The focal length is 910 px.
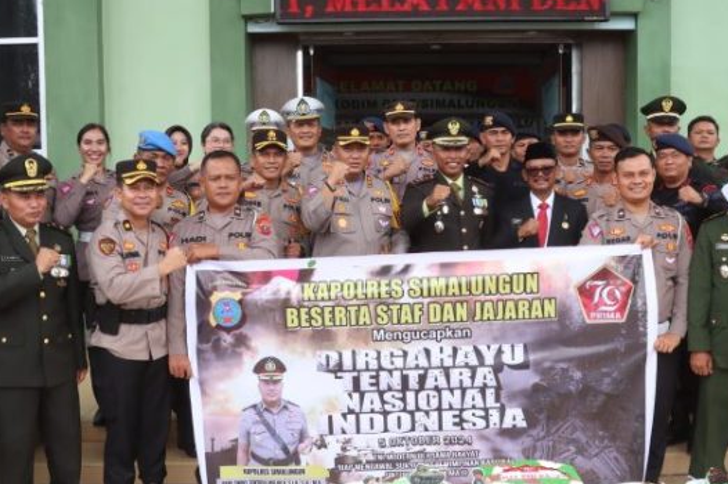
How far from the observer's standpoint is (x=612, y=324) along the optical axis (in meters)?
4.68

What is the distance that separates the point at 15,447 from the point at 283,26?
4.79 meters

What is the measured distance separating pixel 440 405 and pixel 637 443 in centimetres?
106

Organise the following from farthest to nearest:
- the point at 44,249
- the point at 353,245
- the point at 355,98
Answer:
the point at 355,98, the point at 353,245, the point at 44,249

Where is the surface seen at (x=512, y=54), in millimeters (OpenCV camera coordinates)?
(1874, -2361, 11465)

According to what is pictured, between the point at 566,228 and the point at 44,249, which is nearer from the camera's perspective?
the point at 44,249

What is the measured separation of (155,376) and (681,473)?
9.99 feet

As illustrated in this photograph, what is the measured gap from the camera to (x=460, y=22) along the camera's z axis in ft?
26.2

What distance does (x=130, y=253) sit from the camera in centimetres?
447

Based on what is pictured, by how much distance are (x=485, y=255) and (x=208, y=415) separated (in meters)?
1.65

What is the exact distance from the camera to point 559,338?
15.4ft

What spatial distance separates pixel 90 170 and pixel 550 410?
3024 mm

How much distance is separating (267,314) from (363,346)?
0.52 m

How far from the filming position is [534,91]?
36.8ft

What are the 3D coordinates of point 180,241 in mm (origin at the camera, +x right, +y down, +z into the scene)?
(-948, -3, 4733)

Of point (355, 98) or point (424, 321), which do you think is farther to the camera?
point (355, 98)

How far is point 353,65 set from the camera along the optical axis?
39.4ft

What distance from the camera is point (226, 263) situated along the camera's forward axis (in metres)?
4.66

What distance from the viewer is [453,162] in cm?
507

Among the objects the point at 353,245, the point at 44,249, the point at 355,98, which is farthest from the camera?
the point at 355,98

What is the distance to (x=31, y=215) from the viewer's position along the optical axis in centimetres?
427

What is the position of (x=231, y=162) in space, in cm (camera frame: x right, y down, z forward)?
(-67, -41, 467)
